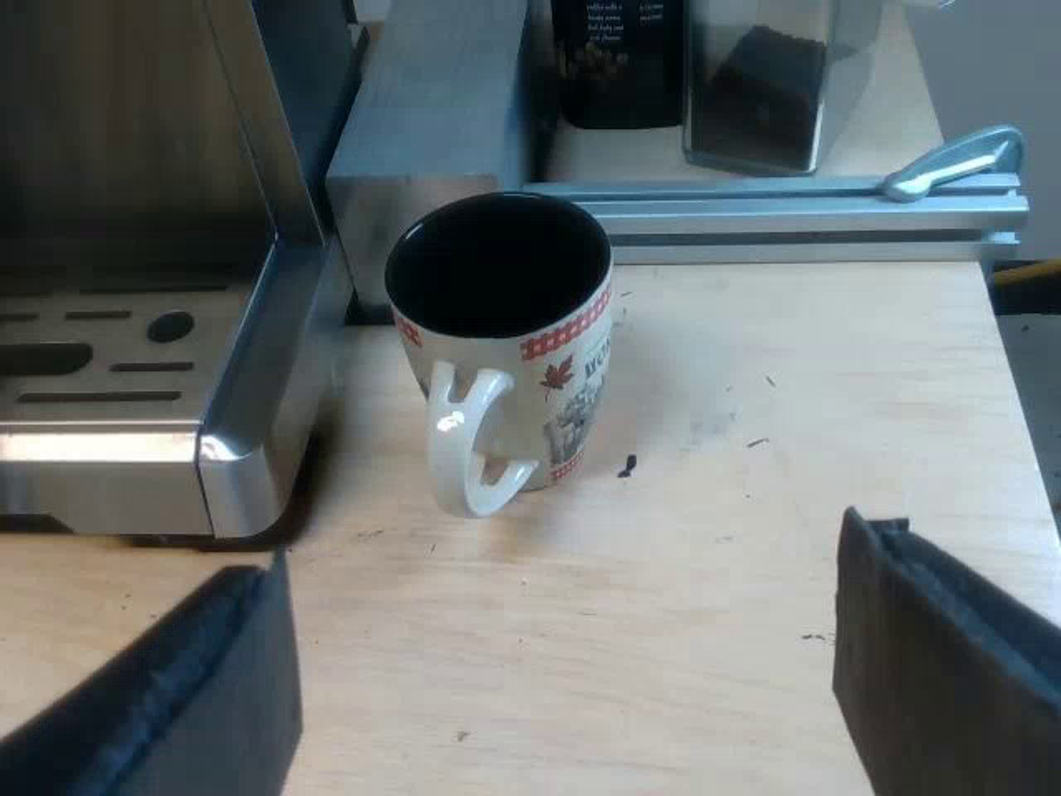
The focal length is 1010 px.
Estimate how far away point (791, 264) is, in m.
0.508
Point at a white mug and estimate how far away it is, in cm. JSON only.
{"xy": [503, 349], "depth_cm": 33.9}
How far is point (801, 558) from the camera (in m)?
0.388
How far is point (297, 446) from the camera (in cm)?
41.3
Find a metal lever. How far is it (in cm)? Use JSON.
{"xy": [954, 161], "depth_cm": 48.2}
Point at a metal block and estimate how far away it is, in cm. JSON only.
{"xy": [423, 116], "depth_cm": 47.6}
